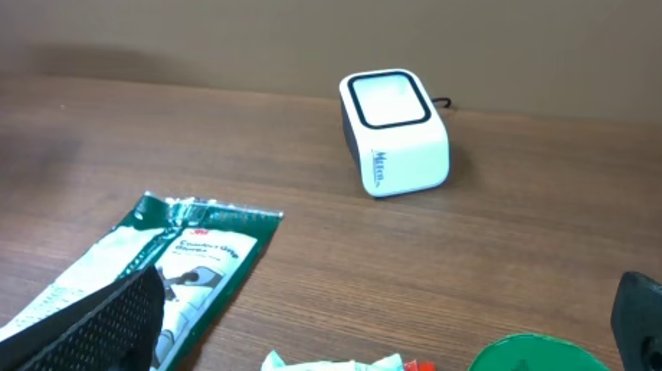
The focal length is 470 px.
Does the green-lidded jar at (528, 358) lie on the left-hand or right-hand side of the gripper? Right.
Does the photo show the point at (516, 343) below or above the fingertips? Below.
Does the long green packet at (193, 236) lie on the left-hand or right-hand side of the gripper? Left.
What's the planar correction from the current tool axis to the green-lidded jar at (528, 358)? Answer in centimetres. 6.0 centimetres right, then 10.3 centimetres down.
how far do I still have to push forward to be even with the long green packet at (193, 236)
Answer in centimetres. 23.3 centimetres.
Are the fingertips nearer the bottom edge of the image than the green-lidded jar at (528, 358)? No.
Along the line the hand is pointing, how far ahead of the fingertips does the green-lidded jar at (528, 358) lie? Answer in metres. 0.067 metres.
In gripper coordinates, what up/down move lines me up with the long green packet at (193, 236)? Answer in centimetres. 17.0 centimetres down.
